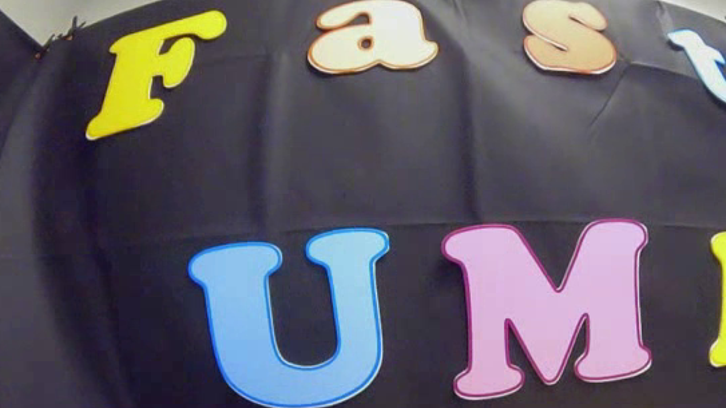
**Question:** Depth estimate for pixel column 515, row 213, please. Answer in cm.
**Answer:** 69.4

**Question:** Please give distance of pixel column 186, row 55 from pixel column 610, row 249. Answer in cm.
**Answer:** 94.1

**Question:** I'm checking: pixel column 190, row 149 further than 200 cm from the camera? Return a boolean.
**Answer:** False

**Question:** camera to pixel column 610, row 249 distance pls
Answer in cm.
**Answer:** 64.8

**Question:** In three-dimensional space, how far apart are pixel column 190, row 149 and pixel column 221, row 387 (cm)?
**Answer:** 49.0

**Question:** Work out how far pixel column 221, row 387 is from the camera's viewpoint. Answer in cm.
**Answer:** 65.8

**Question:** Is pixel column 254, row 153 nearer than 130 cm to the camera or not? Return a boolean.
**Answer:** True

